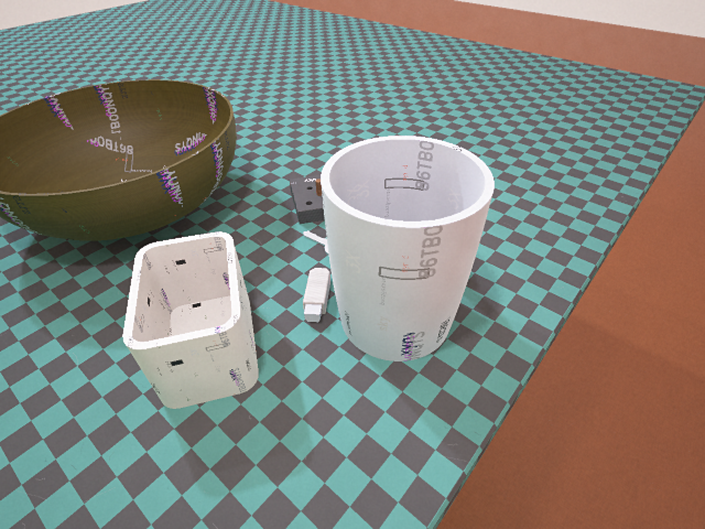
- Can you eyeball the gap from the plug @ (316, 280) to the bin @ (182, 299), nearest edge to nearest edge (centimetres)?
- 4.0 centimeters
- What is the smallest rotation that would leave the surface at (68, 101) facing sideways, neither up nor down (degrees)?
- 2°
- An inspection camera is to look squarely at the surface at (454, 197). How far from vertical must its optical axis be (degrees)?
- 89°
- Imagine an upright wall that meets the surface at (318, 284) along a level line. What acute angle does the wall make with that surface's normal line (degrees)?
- 0°
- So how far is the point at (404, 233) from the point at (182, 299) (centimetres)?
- 20.7 centimeters
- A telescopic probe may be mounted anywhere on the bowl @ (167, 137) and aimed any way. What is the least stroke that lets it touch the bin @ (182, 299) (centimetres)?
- 5.0 centimeters
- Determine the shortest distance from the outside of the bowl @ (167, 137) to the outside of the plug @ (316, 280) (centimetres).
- 12.0 centimeters
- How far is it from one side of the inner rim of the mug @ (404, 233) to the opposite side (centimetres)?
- 9.0 centimeters
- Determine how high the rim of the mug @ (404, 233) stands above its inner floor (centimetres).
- 12.1 centimeters
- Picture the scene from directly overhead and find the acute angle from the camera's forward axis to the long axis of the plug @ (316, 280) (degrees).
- 5°
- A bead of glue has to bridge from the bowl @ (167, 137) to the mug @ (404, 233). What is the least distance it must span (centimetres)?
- 13.7 centimeters
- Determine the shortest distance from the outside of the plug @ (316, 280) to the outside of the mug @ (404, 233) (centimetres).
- 1.1 centimeters
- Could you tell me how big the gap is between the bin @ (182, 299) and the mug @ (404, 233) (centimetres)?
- 6.1 centimeters
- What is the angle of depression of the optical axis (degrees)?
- 43°
